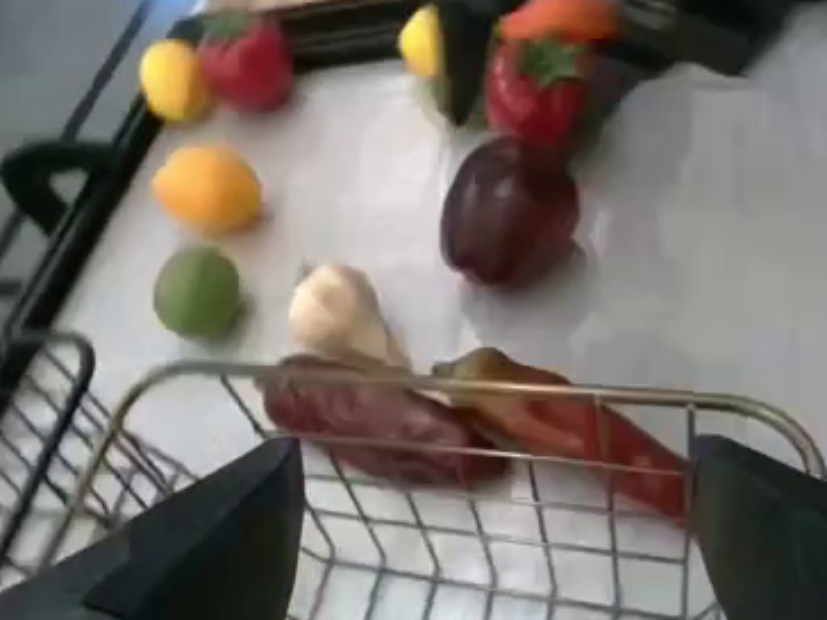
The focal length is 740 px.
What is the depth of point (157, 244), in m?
0.52
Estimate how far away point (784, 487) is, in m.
0.08
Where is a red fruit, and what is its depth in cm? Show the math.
Location: (246, 64)
Edge pixels: (245, 14), (245, 110)
Span in the image = 110 - 14 = 96 px
Actual span ≈ 6.7 cm
Distance = focal length × actual span / span in the image = 740 × 6.7 / 96 = 51.6 cm
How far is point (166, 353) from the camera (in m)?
0.45
